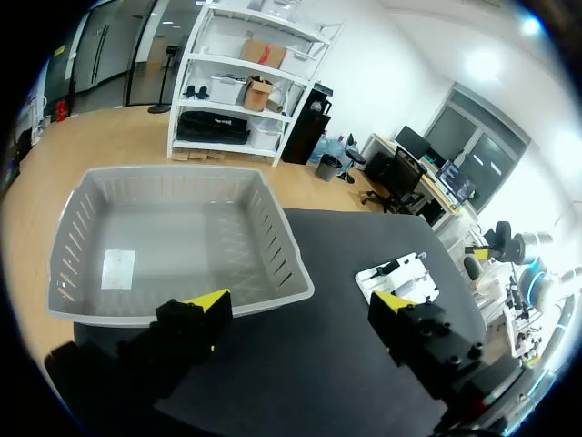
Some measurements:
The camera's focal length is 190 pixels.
> How far does the spot at pixel (275, 167) lie from the point of view of this shot? I need it in m. No need to be exact.
2.0 meters.
> The spot at pixel (316, 125) — depth? I need it in m. No need to be exact.
1.9 meters.
> What depth does the camera see the spot at pixel (316, 356) at? I need it in m. No need to be exact.
0.2 meters.
> How much is the distance from the spot at pixel (316, 356) to the spot at pixel (316, 125)? I need it in m. No need to be exact.
2.1 meters.
> Please compare the spot at pixel (305, 63) and the spot at pixel (305, 177) and say which is nearer to the camera.
The spot at pixel (305, 63).
